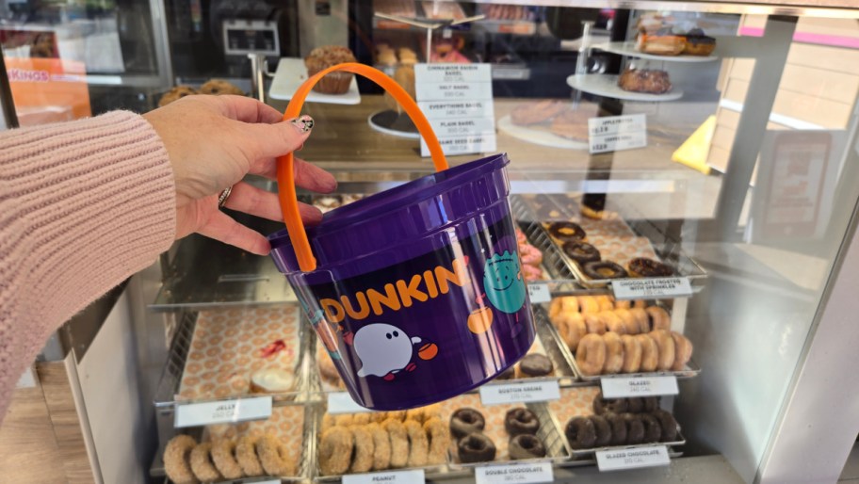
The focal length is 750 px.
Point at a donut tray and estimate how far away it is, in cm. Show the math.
Position in the image: (595, 378)
Edge pixels: (535, 321), (695, 376)
Size in pixels = √((695 - 535)² + (376 - 321)²) = 169 px
True size ≈ 29.3 cm
Distance = focal length · true size / size in pixels = 750 · 29.3 / 169 = 130.0 cm
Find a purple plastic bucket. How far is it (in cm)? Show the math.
Position in the image: (417, 286)
Edge pixels: (338, 369), (508, 160)
Size in pixels = √((508 - 338)² + (369 - 160)²) = 269 px
True size ≈ 24.5 cm
Distance = focal length · true size / size in pixels = 750 · 24.5 / 269 = 68.3 cm
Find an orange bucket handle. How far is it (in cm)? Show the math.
Position in the image: (288, 158)
Edge pixels: (284, 220), (396, 83)
Size in pixels = √((396 - 284)² + (220 - 83)²) = 177 px
True size ≈ 15.7 cm
Distance = focal length · true size / size in pixels = 750 · 15.7 / 177 = 66.5 cm
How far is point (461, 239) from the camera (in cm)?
66.6
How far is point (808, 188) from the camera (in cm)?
109.2
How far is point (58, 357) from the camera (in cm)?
86.4
